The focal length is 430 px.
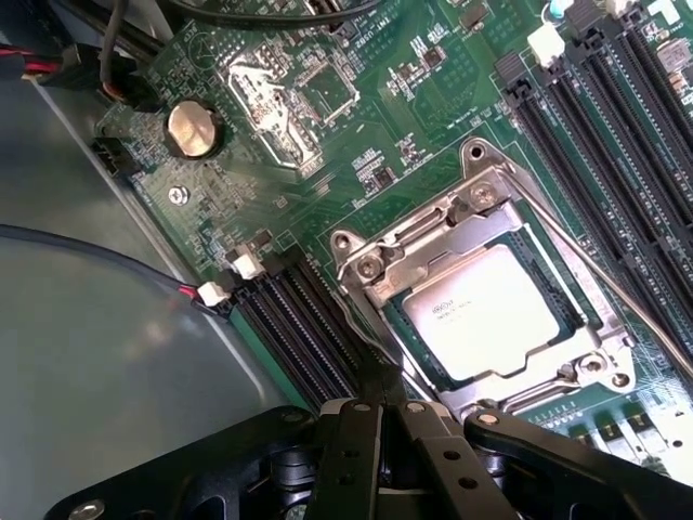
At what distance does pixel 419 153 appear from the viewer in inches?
5.70

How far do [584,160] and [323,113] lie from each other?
0.087m

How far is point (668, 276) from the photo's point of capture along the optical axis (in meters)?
0.133

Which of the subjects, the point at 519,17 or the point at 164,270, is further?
the point at 164,270

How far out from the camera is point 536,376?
149 millimetres

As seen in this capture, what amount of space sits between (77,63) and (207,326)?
0.336ft

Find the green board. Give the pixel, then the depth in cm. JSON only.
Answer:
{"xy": [380, 141], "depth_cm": 14.7}

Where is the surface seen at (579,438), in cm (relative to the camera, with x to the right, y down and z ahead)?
(8.8, 6.5, 15.8)

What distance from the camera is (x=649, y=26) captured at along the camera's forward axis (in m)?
0.119

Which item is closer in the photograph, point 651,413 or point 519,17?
point 519,17

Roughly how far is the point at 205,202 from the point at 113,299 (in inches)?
1.99

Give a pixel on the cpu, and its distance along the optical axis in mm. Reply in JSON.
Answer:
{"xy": [494, 308], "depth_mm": 145}

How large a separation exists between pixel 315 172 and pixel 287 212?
0.063 feet

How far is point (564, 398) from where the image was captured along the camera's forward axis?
156mm

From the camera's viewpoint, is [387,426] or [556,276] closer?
[387,426]

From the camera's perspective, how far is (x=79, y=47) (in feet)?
0.424

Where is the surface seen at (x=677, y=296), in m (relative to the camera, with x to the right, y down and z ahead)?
(0.106, 0.010, 0.134)

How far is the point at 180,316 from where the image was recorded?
167 mm

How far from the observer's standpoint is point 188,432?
143 millimetres
